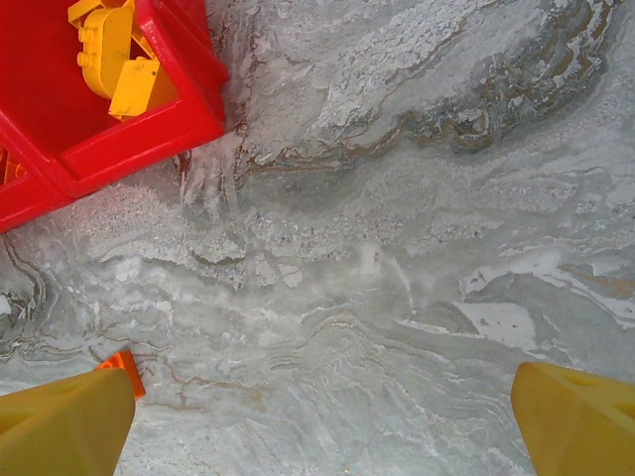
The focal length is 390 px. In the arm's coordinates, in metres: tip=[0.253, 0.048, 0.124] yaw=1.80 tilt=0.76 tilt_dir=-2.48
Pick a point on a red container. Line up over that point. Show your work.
Red container: at (58, 129)
Where the gripper would land: (404, 355)
Offset right in the picture: about -0.203 m
Offset up in the picture: about 0.143 m
Picture right, in the arm's axes = (cos(yaw), sin(yaw)) = (cos(1.80), sin(1.80)) = (-0.227, 0.974)
Picture up, in the arm's axes = (-sin(yaw), cos(yaw)) = (-0.974, -0.227)
Move = offset right * picture right + offset up * picture up = -0.203 * (-0.227, 0.974) + 0.143 * (-0.974, -0.227) = (-0.093, -0.230) m
Target = tip + move = (0.253, 0.048) + (-0.093, -0.230) = (0.160, -0.182) m
Distance to move = sqrt((-0.093)^2 + (-0.230)^2) = 0.248 m
Lined up already (within 0.02 m)? 0.248 >= 0.02, so no
